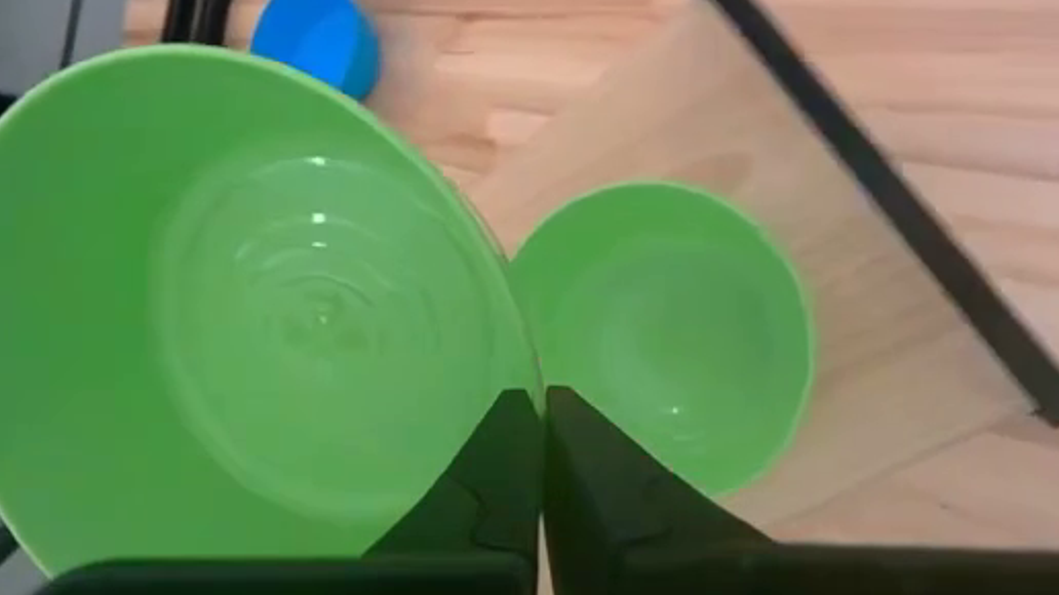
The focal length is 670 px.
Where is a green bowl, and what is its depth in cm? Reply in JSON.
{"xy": [655, 282], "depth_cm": 26.8}
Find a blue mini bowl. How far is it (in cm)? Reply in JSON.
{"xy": [315, 33], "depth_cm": 56.8}
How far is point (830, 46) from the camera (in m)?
0.38
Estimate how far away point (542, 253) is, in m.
0.26
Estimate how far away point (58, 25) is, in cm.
249.1
